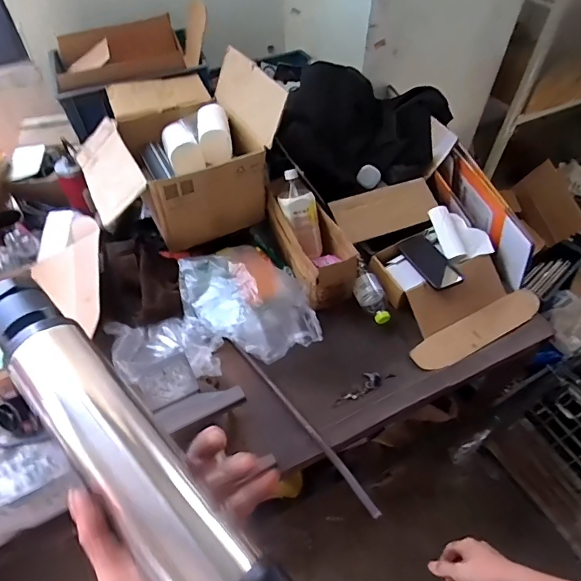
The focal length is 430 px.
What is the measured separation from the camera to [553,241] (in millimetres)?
1871

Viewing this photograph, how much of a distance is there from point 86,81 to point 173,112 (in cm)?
24.4

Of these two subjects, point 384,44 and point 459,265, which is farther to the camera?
point 384,44

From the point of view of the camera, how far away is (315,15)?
1475 mm

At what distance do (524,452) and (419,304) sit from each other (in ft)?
2.062

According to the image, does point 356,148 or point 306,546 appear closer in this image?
point 356,148

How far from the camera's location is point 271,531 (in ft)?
4.579

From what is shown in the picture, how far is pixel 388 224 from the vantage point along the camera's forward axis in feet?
3.535

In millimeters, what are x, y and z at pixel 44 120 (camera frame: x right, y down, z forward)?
(-735, -508, 1274)

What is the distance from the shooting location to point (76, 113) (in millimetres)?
1119

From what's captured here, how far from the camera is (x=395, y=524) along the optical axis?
1358 mm

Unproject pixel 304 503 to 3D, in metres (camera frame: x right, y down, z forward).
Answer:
(0.045, 0.706, 1.412)

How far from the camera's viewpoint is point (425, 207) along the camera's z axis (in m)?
1.056

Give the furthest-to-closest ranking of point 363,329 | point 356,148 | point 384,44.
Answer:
point 384,44, point 356,148, point 363,329

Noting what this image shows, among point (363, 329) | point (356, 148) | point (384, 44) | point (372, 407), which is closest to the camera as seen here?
point (372, 407)

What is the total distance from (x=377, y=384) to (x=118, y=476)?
68.5 cm

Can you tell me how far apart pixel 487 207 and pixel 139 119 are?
0.902 m

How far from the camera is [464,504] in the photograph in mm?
1364

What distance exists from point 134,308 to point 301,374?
38.7 centimetres

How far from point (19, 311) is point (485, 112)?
6.788ft

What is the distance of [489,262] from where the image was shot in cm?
102.4

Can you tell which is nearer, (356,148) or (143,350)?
(143,350)

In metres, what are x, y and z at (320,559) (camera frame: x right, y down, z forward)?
(0.098, 0.864, 1.370)
